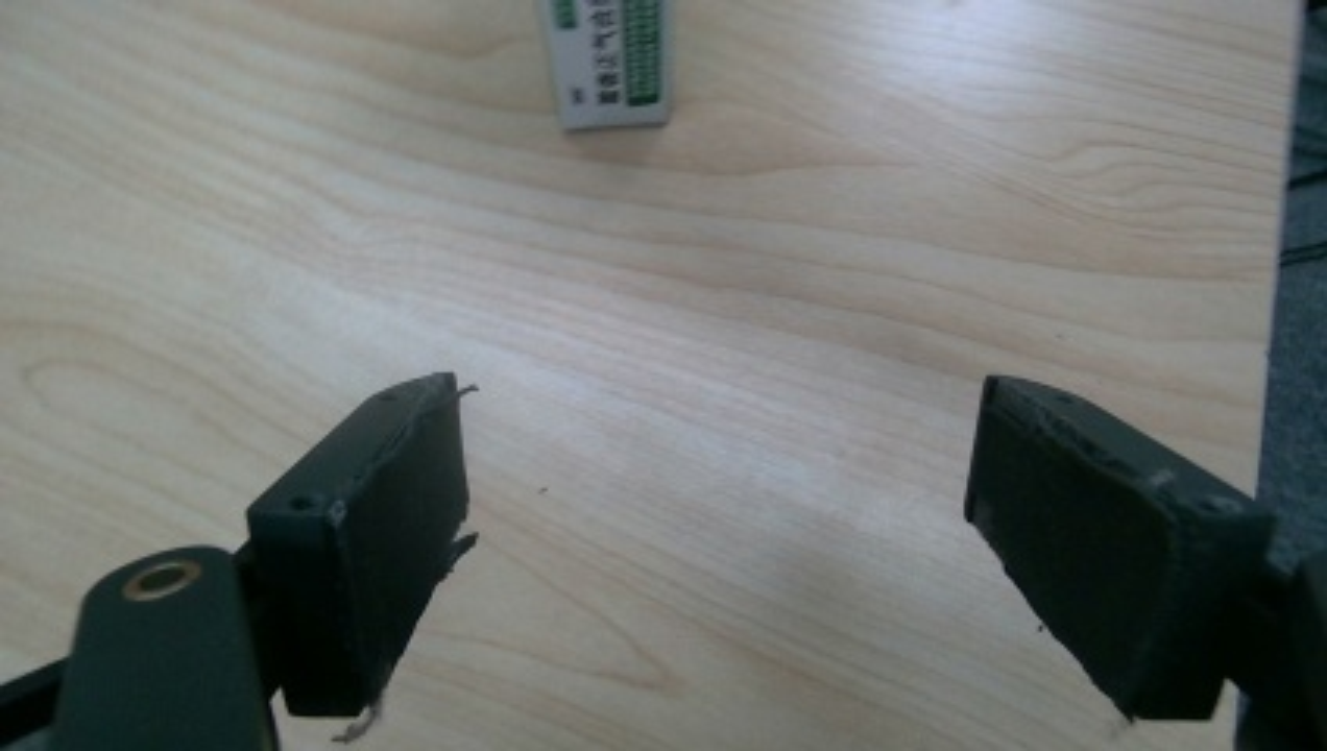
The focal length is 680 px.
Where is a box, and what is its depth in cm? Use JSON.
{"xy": [608, 64], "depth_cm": 15.6}
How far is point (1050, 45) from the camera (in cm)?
18.7
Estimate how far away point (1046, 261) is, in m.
0.162
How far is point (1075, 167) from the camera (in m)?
0.172
